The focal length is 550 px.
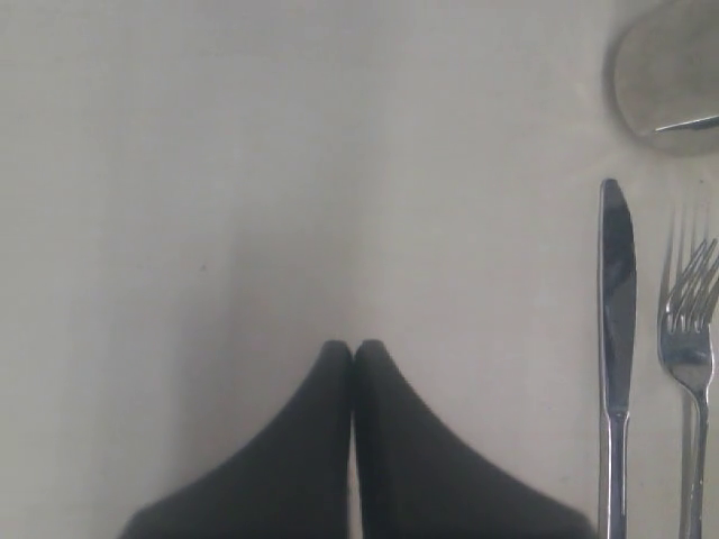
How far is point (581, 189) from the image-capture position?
23.7cm

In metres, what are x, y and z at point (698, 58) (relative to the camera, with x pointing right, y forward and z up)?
(0.150, 0.245, 0.082)

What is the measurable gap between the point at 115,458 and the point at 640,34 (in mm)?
273

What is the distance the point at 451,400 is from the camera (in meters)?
0.228

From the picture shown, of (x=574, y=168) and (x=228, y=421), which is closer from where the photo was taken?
(x=228, y=421)

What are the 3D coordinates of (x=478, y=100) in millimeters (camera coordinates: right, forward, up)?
(50, 229, 60)

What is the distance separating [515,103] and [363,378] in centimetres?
17.2

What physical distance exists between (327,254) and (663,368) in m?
0.156

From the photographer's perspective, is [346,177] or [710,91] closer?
[346,177]

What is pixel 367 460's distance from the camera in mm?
71

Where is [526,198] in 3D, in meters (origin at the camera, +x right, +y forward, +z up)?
(0.071, 0.233, 0.020)

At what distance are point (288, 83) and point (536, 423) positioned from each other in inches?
6.80

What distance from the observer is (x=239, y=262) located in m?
0.212

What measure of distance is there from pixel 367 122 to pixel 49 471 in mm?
174

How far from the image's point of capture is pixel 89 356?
0.202 metres

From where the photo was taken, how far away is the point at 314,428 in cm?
7.8

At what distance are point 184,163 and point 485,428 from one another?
161 millimetres

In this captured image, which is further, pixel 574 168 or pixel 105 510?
pixel 574 168

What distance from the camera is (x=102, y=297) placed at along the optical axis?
203 mm

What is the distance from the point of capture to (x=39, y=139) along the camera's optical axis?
0.652 feet

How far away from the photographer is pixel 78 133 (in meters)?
0.201
